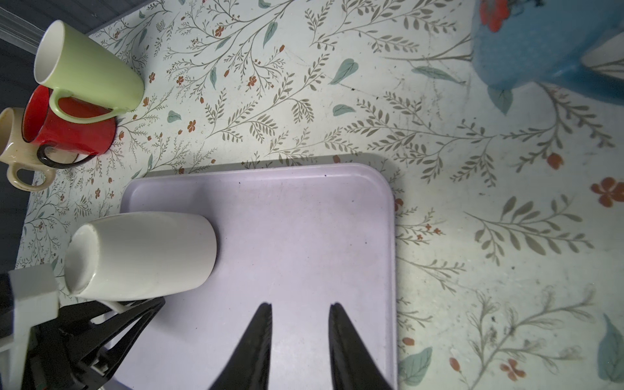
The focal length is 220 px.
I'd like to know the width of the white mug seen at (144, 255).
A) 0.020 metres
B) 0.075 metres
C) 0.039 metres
B) 0.075 metres
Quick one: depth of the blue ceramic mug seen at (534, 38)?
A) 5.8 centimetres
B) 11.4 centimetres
B) 11.4 centimetres
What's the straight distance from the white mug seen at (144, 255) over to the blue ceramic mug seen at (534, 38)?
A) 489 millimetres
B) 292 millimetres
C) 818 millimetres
B) 292 millimetres
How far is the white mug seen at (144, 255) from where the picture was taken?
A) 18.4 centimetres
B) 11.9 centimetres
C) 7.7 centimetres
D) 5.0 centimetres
A) 18.4 centimetres
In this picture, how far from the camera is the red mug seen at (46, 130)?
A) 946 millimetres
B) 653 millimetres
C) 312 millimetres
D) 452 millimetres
C) 312 millimetres
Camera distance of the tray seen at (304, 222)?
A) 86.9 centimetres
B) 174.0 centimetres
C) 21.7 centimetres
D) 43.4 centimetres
C) 21.7 centimetres
